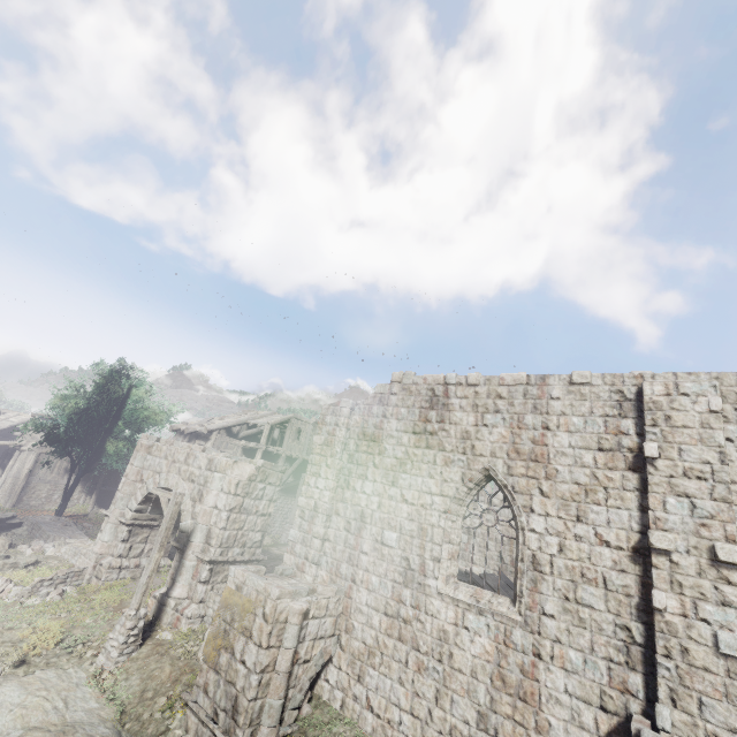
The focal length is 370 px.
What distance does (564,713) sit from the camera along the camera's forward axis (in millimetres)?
7340

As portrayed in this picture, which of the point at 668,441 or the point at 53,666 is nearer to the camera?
the point at 668,441

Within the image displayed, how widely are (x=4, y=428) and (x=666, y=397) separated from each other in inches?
2285

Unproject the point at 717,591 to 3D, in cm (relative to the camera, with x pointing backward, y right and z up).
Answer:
(-664, 630, -402)

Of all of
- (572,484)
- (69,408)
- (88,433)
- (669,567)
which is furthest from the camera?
(88,433)

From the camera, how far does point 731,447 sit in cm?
751

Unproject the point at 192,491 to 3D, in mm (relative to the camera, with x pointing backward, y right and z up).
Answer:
(-15242, -7264, -5073)

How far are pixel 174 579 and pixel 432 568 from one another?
9.84 meters

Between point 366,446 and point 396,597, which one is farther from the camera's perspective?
point 366,446

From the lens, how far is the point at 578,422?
362 inches

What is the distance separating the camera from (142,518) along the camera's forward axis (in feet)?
54.8

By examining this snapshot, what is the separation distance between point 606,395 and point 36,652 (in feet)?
58.6

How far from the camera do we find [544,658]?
7.86 metres

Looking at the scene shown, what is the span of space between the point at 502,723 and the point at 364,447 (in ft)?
24.0

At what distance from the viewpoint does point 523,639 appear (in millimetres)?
8172

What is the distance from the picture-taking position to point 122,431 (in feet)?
103

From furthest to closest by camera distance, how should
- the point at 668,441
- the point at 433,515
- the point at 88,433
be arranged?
the point at 88,433 > the point at 433,515 > the point at 668,441

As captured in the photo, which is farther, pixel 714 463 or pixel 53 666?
pixel 53 666

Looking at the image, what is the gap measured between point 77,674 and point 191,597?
335cm

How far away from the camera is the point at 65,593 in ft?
47.6

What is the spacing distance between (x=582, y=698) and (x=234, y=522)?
1178 cm

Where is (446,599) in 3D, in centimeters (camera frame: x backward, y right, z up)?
(-935, 197, -586)

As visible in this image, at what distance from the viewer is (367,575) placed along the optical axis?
1067 centimetres
